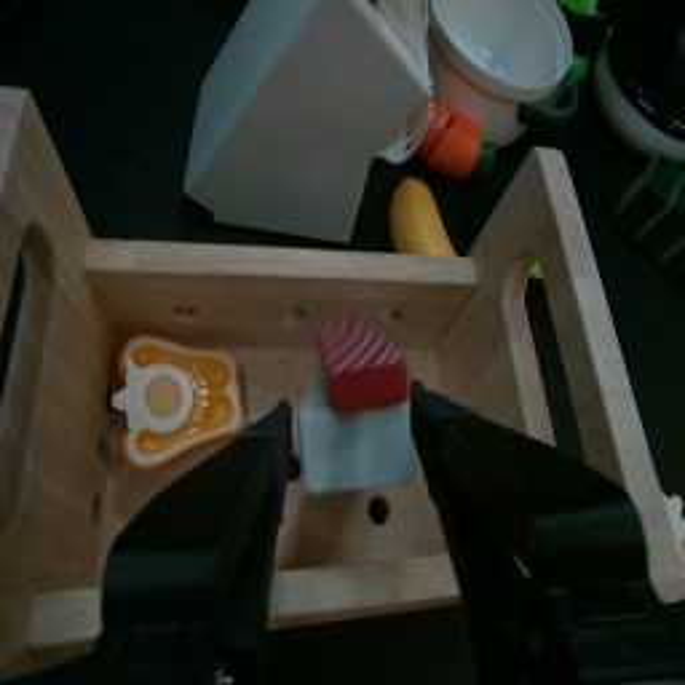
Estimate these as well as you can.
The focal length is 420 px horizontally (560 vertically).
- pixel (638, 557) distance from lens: 72 mm
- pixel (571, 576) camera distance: 72 mm
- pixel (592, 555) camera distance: 72 mm
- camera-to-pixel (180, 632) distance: 69 mm
